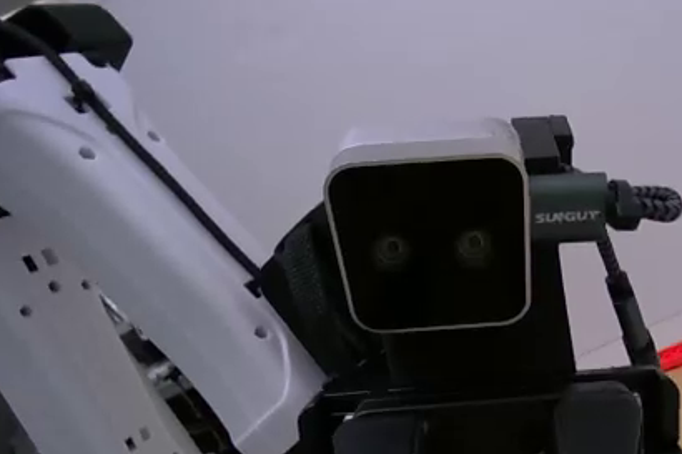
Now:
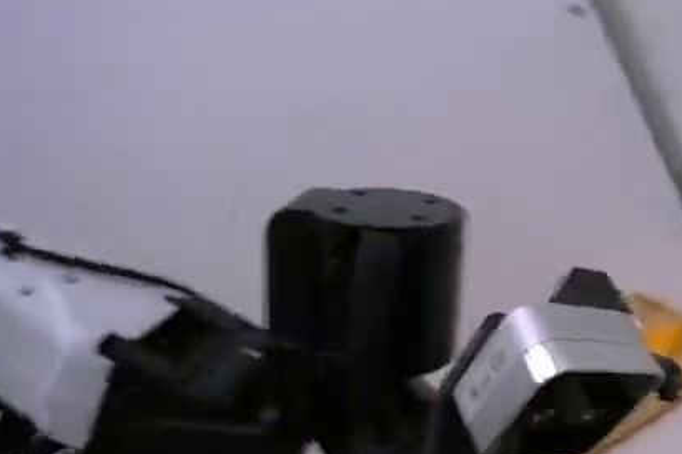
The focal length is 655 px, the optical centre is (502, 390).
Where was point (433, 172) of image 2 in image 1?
[618, 142]
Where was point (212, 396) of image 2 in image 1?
moved
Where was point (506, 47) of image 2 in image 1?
out of view
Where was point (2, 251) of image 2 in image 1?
moved
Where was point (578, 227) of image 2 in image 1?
out of view
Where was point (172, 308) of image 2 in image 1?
moved
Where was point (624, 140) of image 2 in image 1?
out of view
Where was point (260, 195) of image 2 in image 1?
hidden
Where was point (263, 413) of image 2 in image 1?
moved
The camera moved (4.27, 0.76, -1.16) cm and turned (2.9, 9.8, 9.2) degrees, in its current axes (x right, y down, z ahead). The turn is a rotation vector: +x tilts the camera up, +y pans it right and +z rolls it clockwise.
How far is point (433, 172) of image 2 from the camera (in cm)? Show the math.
In image 1: (618, 142)
Lens distortion: small
With the camera's turn undone = (618, 142) rotated by (-2.9, -9.8, -9.2) degrees = (467, 175)
Shift in x = 467 - 433 = 34 px
Pixels from centre = 467 - 502 = -35 px
Depth = (focal length × move right - pixels from centre × move ahead) / shift = (655 × 4.27 - (-35) × (-1.16)) / 34 = (2796.85 - 40.6) / 34 = 2756.25 / 34 = 81.1 cm
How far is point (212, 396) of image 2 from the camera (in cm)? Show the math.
In image 1: it moved, so can't triangulate
Depth by eye ≈ 23.0 cm
